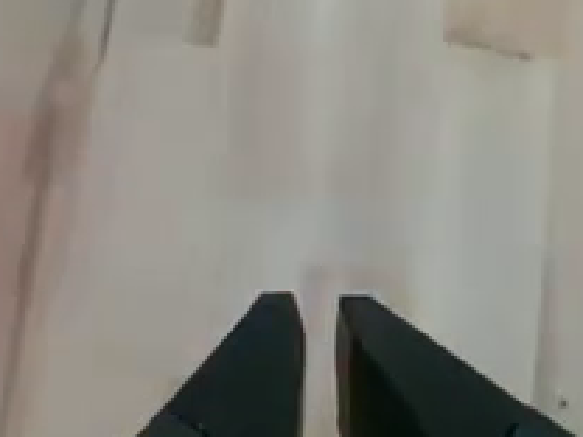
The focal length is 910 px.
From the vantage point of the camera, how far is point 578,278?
0.34 metres

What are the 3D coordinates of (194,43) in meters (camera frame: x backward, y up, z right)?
(-0.354, 0.069, -0.039)

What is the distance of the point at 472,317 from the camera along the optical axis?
335 mm

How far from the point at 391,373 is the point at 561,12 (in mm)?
307

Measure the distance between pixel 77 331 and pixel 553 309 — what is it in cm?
17.3

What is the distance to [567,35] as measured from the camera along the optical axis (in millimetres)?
357

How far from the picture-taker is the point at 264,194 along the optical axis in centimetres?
34.2

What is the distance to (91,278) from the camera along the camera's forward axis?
33.5cm

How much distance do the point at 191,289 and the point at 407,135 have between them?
10.0 centimetres

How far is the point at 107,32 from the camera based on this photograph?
354 mm

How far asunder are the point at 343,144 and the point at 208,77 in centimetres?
5.8

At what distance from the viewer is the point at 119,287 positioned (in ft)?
1.10

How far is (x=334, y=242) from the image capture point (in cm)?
34.0

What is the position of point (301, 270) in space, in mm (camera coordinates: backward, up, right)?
(-337, -19, 3)

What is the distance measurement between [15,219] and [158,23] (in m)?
0.10

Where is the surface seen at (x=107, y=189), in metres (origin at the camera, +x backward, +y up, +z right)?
(-0.342, 0.011, -0.070)

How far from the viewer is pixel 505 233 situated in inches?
13.44
